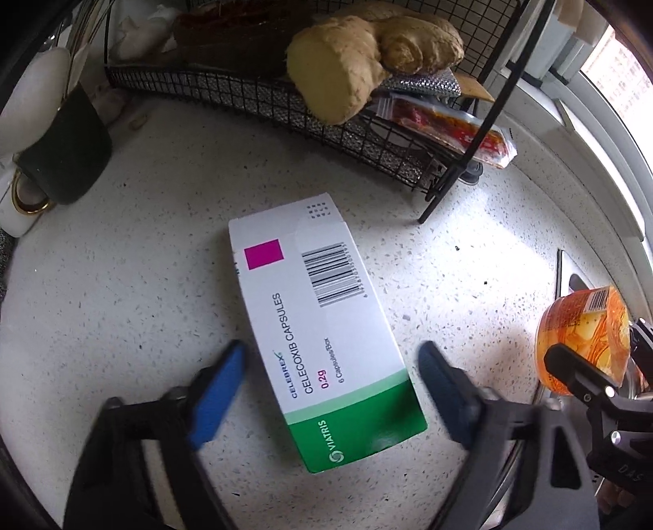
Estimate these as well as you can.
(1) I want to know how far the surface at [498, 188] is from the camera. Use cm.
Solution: The depth is 17.8 centimetres.
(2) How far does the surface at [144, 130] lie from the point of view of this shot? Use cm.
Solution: About 15.7 centimetres.
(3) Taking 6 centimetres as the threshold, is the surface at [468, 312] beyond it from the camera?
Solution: Yes
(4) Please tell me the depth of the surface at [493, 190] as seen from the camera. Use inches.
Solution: The depth is 6.9 inches.
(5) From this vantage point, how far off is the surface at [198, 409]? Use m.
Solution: The camera is 0.067 metres from the surface at [198, 409].
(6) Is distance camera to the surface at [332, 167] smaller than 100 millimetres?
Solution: No
